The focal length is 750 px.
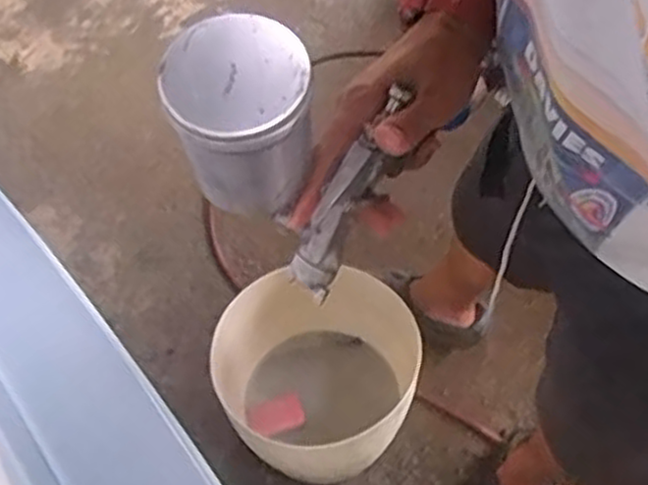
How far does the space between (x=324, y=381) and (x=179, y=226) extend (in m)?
0.582

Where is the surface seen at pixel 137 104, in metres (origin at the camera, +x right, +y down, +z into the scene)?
(-0.475, -0.353, 1.923)

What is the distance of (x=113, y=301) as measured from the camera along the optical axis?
1.567 m

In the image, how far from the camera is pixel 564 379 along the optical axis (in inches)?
28.14

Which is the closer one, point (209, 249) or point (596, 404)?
point (596, 404)

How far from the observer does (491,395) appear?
142.6 cm

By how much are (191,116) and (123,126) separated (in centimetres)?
158.3

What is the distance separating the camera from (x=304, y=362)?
4.442 ft

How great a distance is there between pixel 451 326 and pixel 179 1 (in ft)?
4.336

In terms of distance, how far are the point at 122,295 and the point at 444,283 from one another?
26.46 inches

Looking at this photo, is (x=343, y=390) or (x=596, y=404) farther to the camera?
(x=343, y=390)

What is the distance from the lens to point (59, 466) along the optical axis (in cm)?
67.0

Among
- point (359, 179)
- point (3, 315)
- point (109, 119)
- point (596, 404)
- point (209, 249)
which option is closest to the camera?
point (359, 179)

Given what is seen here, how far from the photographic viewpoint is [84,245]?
66.13 inches

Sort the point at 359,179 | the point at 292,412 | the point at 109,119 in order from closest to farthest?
the point at 359,179, the point at 292,412, the point at 109,119

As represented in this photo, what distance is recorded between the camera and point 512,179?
0.724 meters

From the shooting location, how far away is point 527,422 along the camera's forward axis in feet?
4.435

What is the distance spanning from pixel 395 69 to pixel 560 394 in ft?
1.329

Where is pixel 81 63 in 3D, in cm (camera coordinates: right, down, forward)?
(-65.4, -48.3, 202.7)

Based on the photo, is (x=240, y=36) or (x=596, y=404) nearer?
(x=240, y=36)

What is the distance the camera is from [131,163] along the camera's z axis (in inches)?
71.72

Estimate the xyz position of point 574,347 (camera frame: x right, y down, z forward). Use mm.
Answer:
(228, 95, 682)

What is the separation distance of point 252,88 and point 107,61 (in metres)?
1.772
